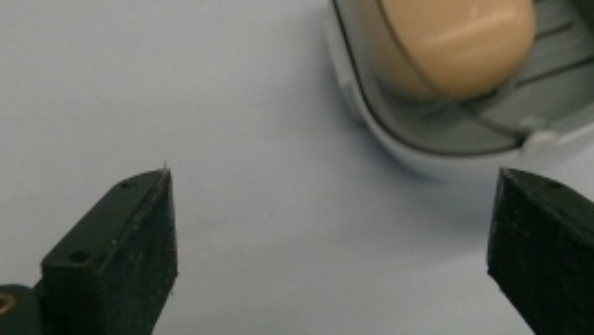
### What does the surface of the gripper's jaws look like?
It is dark and scuffed, with pale specks and worn edges.

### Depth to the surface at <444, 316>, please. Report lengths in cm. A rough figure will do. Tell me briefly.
Estimated at 15 cm.

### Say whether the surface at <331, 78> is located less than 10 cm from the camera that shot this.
No

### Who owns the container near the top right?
The photo can't tell us that.

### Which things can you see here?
Two black gripper jaws, a grey container, a rounded tan-orange object, a pale surface

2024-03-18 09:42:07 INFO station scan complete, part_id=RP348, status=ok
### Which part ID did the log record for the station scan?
RP348

